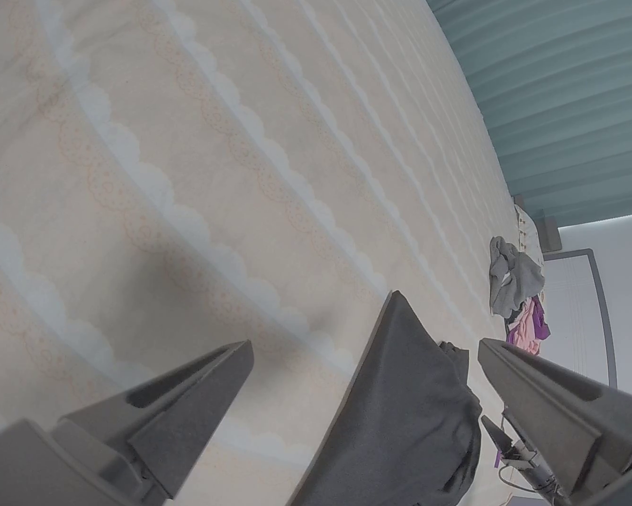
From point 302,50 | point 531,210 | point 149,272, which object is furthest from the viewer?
point 531,210

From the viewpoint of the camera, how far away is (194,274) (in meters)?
0.13

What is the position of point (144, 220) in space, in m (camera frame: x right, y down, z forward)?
(-0.087, -0.014, 0.114)

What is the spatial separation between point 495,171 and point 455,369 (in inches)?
37.17

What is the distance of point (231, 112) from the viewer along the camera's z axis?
0.482ft

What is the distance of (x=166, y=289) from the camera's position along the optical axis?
11.9 centimetres

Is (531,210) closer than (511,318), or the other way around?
(511,318)

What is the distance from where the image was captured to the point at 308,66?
0.633 feet

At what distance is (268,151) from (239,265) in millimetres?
80

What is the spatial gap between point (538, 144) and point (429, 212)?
4.901 ft

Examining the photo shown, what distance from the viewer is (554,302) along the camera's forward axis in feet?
3.23

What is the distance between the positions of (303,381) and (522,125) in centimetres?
169.6

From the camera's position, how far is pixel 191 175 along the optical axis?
0.429ft

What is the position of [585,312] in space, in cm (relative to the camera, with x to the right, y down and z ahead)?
(140.1, 37.4, 81.3)

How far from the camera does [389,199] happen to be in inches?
9.86

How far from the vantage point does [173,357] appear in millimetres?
116

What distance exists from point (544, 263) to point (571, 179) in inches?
23.82

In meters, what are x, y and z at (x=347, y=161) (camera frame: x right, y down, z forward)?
(0.027, -0.083, 0.215)

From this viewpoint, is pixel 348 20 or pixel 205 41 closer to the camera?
pixel 205 41

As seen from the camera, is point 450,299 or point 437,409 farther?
point 450,299

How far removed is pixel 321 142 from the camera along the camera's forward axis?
196 millimetres

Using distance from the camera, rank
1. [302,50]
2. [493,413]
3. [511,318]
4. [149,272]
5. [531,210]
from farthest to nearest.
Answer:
[531,210] → [511,318] → [493,413] → [302,50] → [149,272]

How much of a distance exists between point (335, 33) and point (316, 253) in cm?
25.9
